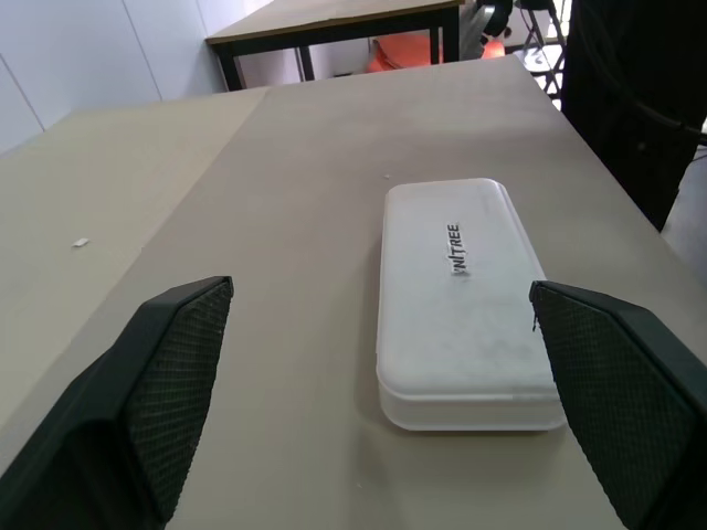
how about the spot at pixel (170, 194), is it farther than 90 centimeters from the camera
a: No
b: Yes
Answer:
a: No
The spot at pixel (626, 398) — depth?
a: 10.8 centimeters
b: 4.4 centimeters
c: 6.9 centimeters
d: 17.0 centimeters
Answer:
c: 6.9 centimeters
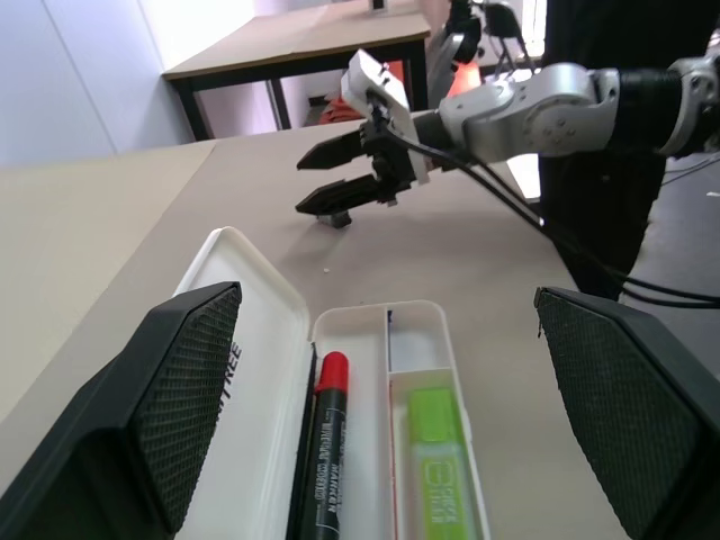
how about the spot at pixel (563, 69), is it farther than 70 centimeters from the camera
a: No
b: Yes
Answer:
a: No
The spot at pixel (303, 506) — depth?
a: 7.1 centimeters
b: 4.3 centimeters
c: 20.0 centimeters
d: 12.0 centimeters
Answer:
c: 20.0 centimeters
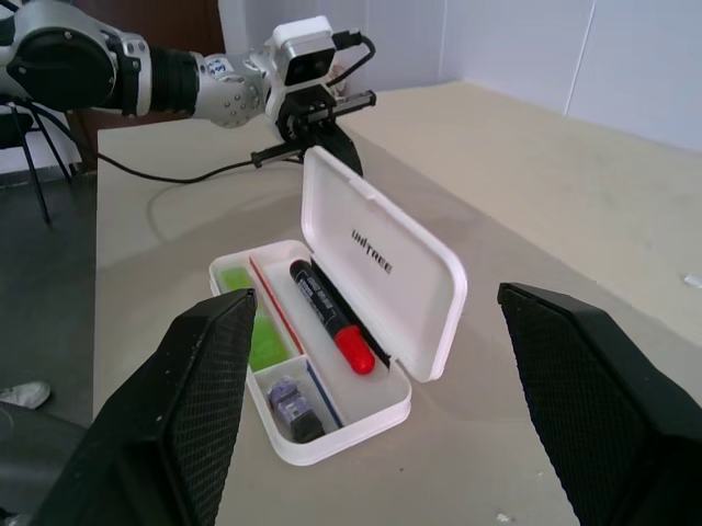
how about the spot at pixel (316, 216), is it farther than 51 centimeters from the camera
a: No
b: Yes
Answer:
a: No
The spot at pixel (150, 307) — depth?
a: 34.8 centimeters
b: 14.9 centimeters
c: 9.7 centimeters
d: 22.8 centimeters
Answer:
a: 34.8 centimeters
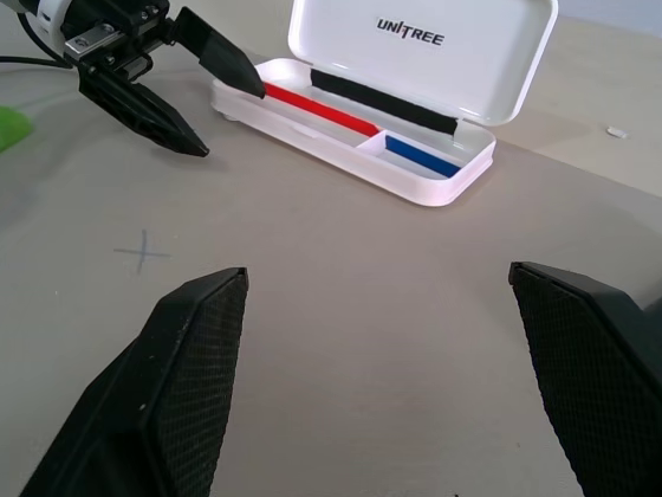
how about the spot at pixel (233, 160), is it farther than 17 centimeters from the camera
a: Yes
b: No
Answer:
a: Yes
The spot at pixel (414, 149) — depth?
a: 31.6 centimeters
b: 55.9 centimeters
Answer:
a: 31.6 centimeters
